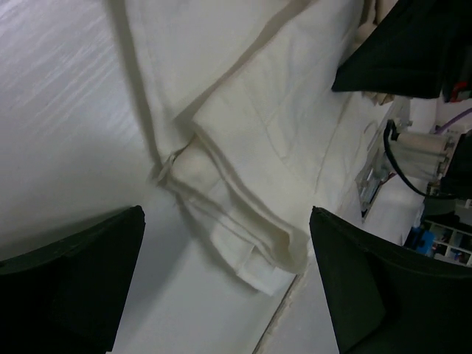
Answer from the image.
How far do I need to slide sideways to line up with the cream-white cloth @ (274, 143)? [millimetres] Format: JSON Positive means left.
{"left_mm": -29}
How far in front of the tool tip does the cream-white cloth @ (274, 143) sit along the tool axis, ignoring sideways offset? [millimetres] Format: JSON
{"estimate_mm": 46}
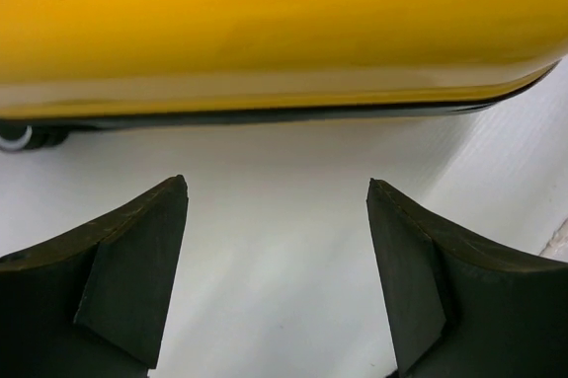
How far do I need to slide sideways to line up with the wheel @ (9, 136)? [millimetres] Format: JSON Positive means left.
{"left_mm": 262}
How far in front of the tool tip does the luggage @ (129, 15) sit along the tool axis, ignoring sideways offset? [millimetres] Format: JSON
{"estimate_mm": 60}
